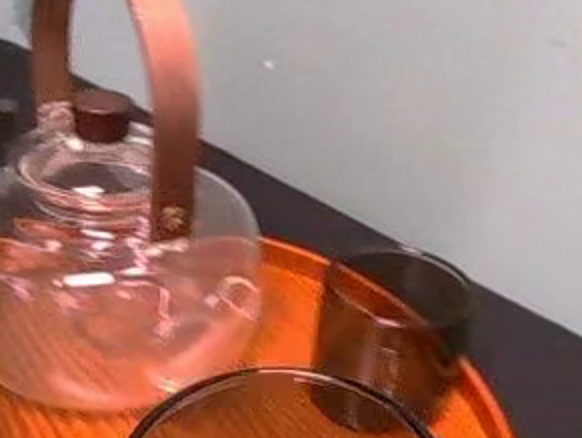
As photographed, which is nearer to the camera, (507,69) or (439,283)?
(439,283)

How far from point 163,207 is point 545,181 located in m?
0.249

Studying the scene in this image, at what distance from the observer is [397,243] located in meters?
0.530

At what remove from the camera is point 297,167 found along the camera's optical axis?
59.6cm

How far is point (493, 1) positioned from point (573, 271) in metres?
0.158

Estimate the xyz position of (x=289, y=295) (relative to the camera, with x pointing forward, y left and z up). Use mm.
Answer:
(438, 2, -43)

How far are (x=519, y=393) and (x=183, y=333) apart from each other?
0.178 m

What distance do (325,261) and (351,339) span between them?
0.389ft

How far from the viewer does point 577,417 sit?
378mm

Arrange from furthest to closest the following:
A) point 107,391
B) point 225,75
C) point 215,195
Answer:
point 225,75
point 215,195
point 107,391

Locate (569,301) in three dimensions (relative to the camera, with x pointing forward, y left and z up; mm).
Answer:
(460, -160, -48)

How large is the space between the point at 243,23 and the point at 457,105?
19.6 centimetres

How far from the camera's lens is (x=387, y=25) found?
0.511 m

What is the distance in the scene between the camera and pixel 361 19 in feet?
1.719

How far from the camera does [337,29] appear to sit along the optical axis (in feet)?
1.769

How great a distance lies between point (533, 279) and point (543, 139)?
83mm

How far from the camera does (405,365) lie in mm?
334

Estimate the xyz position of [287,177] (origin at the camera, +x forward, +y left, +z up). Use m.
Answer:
(0.607, 0.004, 0.031)

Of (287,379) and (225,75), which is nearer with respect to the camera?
(287,379)

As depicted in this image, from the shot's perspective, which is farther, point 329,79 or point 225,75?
point 225,75

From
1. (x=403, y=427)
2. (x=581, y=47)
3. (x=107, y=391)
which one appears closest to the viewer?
(x=403, y=427)

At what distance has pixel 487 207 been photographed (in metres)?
0.487

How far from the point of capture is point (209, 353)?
1.064 feet
